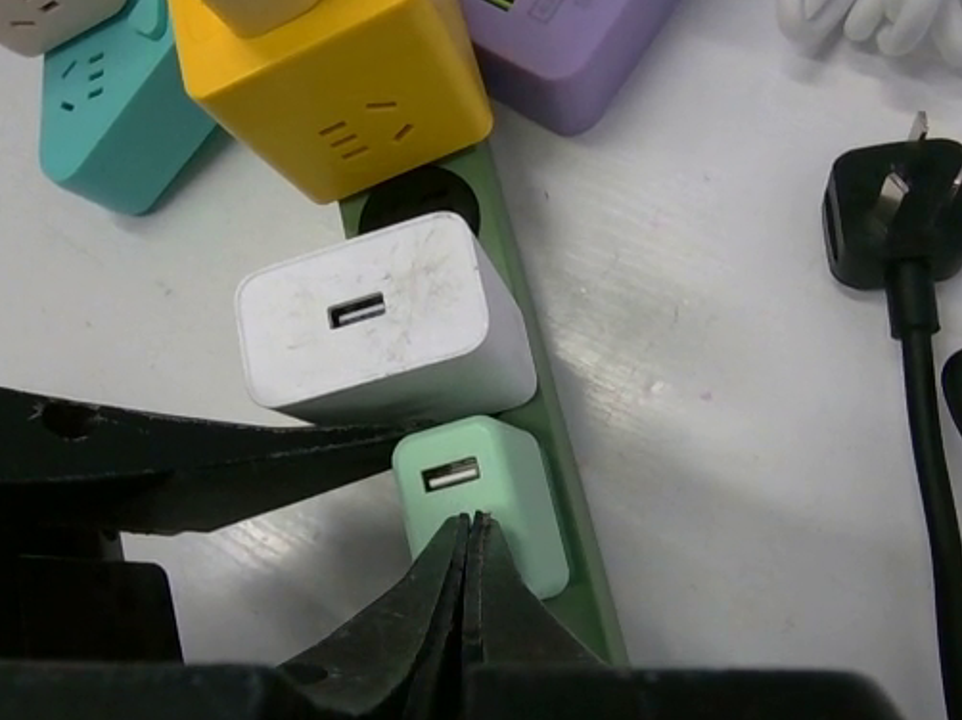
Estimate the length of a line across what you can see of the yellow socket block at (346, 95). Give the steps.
True span ≈ 7.5 cm
Opposite edges: (190, 95), (487, 95)
Span in pixels = 487 - 190 = 297 px
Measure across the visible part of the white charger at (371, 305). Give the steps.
True span ≈ 4.1 cm
Opposite edges: (353, 238), (403, 417)
Span in pixels = √((403 - 353)² + (417 - 238)²) = 186 px
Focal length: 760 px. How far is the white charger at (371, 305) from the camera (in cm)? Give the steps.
Depth = focal length · true span / span in pixels = 760 · 4.1 / 186 = 16.8 cm
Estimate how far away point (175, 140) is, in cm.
25.8
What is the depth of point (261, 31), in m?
0.164
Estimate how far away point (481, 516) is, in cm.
14.5
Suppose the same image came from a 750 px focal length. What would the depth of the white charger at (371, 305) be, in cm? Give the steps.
Depth = focal length · true span / span in pixels = 750 · 4.1 / 186 = 16.5 cm
